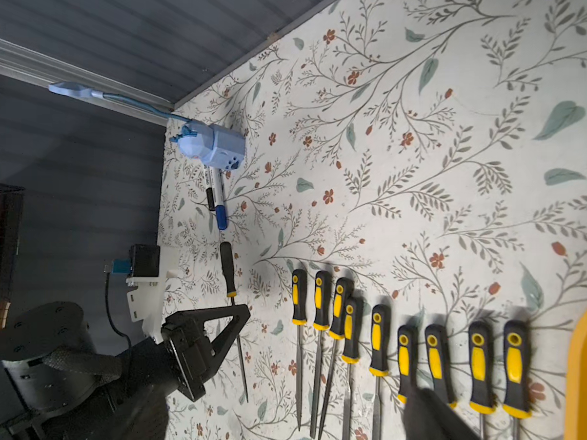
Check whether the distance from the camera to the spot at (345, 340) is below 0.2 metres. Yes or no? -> No
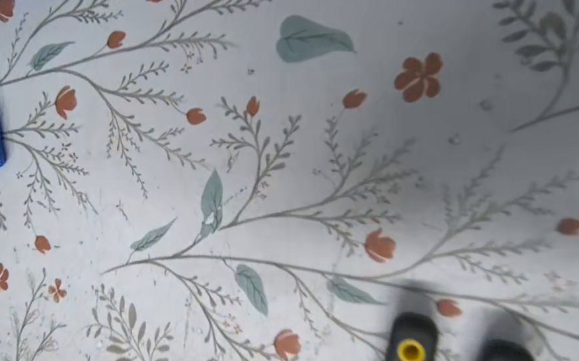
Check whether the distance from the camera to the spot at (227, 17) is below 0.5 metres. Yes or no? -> Yes
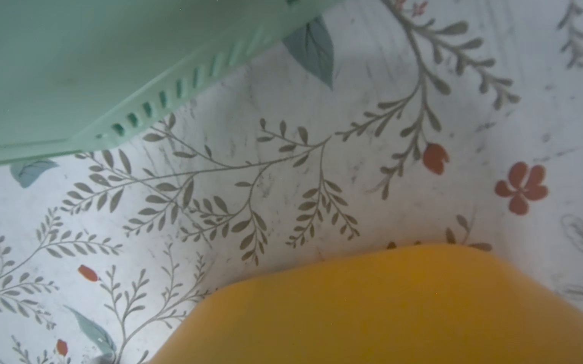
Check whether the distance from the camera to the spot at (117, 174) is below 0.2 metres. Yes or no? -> Yes
